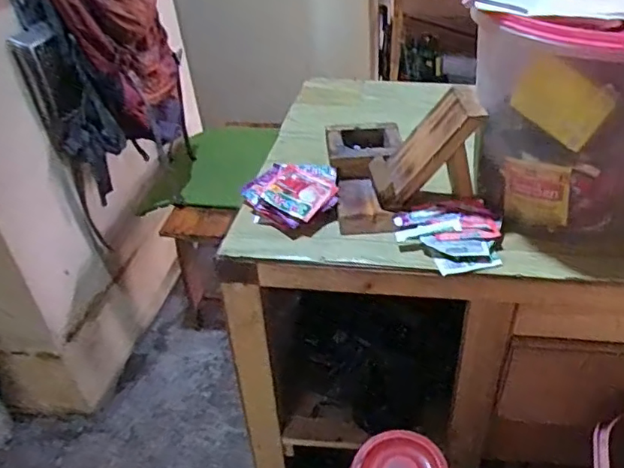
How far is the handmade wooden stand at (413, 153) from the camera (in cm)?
71.0
